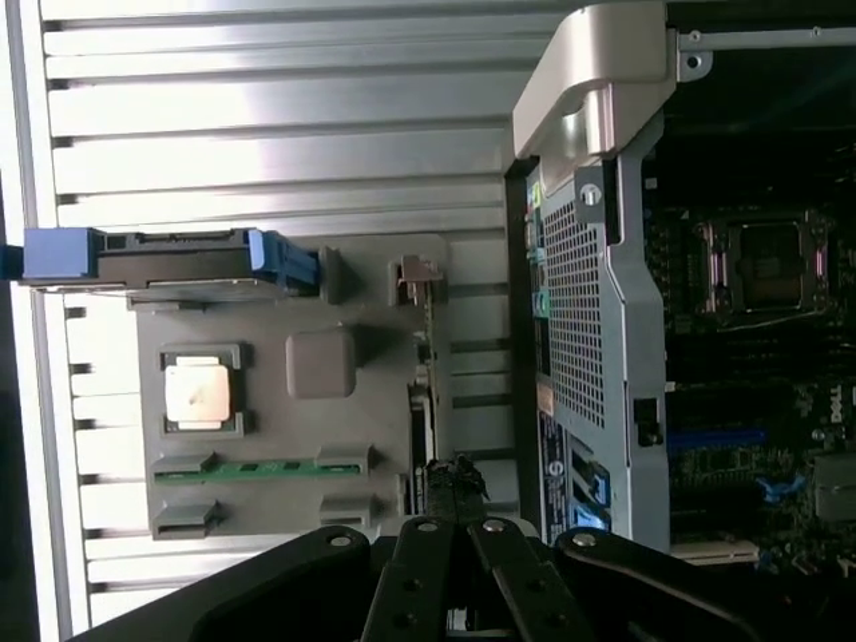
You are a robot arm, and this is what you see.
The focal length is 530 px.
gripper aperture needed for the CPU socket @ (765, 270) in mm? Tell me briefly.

Close to 88mm.

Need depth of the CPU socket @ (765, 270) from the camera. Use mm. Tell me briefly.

Close to 361mm.

